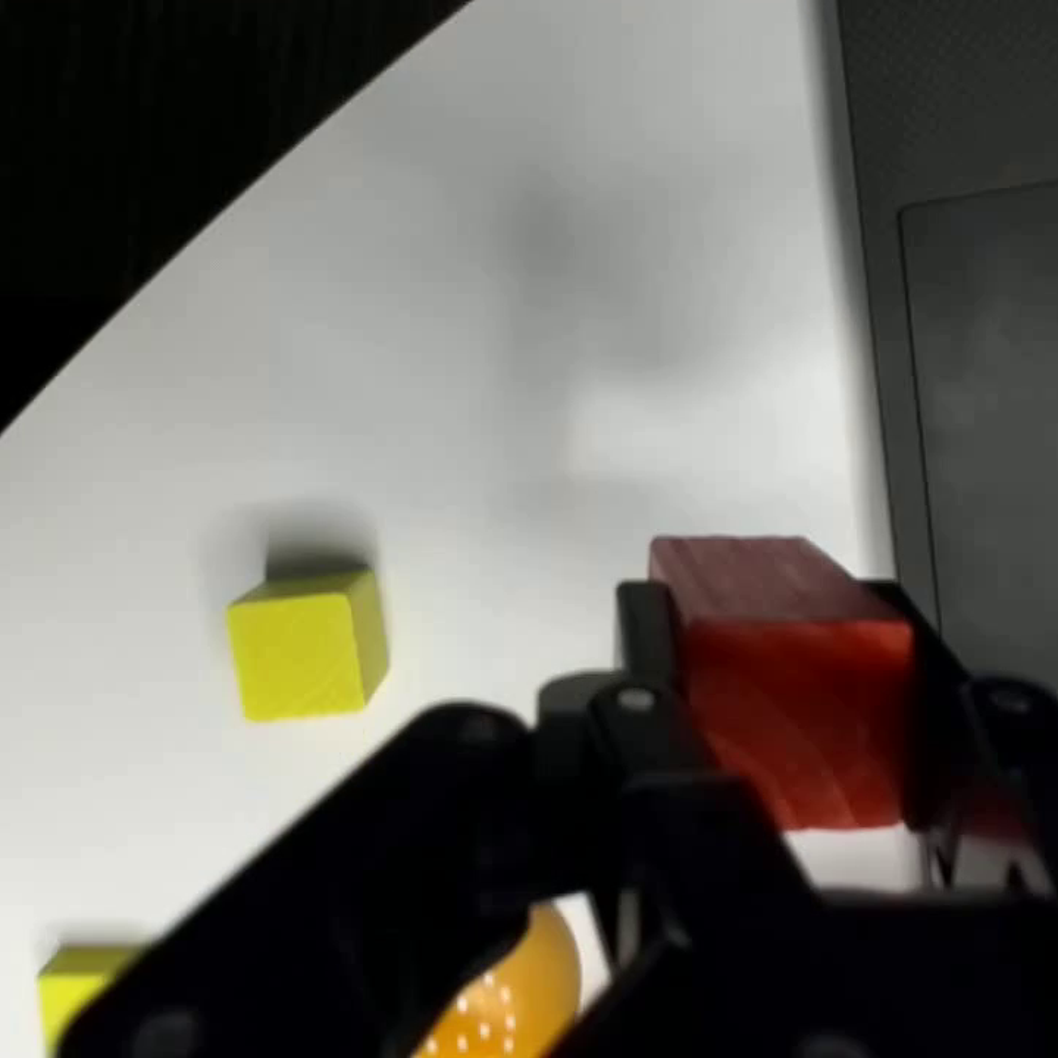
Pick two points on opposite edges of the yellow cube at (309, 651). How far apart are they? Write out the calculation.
Physical span ≈ 3.2 cm
Edges: (299, 580), (318, 714)
Apparent span = √((318 − 299)² + (714 − 580)²) = 135 px
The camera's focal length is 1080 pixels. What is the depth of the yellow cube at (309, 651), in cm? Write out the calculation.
Depth = focal length × physical span ÷ apparent span = 1080 × 3.2 ÷ 135 = 25.6 cm
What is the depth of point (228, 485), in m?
0.274
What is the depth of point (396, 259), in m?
0.261
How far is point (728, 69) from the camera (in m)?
0.248
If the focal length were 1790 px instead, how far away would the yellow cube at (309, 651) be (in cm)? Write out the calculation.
Depth = focal length × physical span ÷ apparent span = 1790 × 3.2 ÷ 135 = 42.4 cm
